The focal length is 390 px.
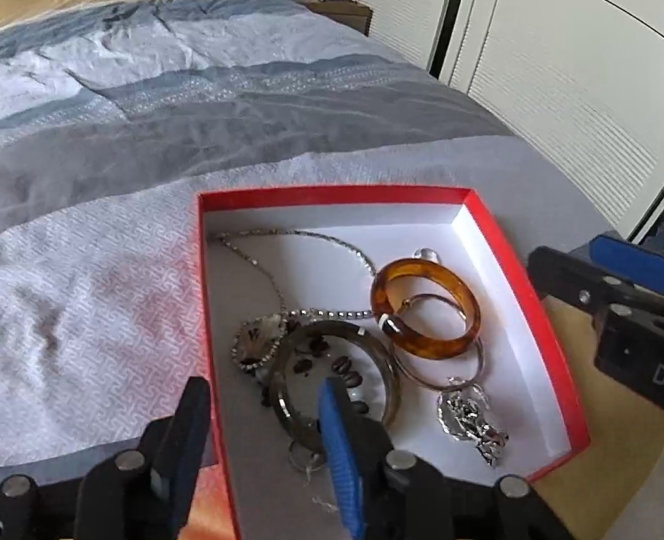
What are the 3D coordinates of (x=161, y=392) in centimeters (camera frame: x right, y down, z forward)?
(-8.7, 6.4, 18.0)

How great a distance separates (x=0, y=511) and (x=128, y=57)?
612mm

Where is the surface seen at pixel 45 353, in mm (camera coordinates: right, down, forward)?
(-162, 48, 174)

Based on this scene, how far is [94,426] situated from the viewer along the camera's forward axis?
158 mm

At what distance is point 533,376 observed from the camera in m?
0.232

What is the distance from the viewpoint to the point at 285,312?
227mm

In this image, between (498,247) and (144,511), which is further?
(498,247)

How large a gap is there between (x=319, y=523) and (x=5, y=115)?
0.545 meters

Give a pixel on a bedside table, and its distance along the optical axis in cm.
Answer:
(341,9), 138.8 cm

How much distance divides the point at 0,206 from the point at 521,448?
1.409 feet

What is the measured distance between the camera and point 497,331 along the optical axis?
0.257 metres

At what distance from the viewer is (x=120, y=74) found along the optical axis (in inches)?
16.49

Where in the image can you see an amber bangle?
[426, 306]

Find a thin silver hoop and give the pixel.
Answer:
(476,366)

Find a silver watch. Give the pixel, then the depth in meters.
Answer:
[467, 417], 0.211 meters

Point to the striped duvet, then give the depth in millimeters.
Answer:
[19, 177], 258 millimeters

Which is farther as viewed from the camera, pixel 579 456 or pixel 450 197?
pixel 450 197

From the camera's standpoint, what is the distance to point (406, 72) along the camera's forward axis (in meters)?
0.558

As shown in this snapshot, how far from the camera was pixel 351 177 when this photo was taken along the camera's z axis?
32.0cm

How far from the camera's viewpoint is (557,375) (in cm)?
21.1

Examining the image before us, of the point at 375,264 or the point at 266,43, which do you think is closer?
the point at 375,264

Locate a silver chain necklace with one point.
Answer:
[335, 240]

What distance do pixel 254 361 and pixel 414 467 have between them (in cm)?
13.8
